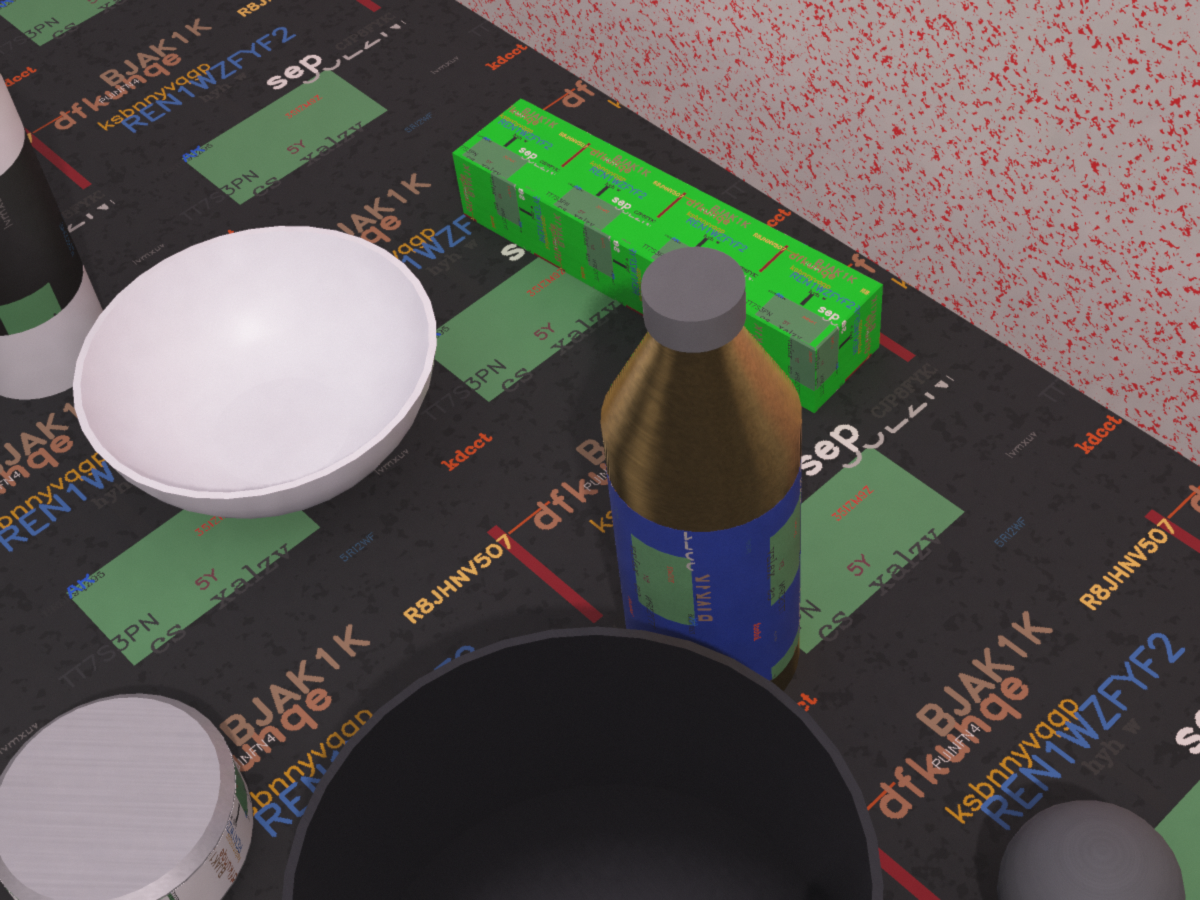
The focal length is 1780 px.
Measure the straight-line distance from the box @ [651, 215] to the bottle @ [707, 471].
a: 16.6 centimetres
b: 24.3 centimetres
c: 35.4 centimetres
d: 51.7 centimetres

b

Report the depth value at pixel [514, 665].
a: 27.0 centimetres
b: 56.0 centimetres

b

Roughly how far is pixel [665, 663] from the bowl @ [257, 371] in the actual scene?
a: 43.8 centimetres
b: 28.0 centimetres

b

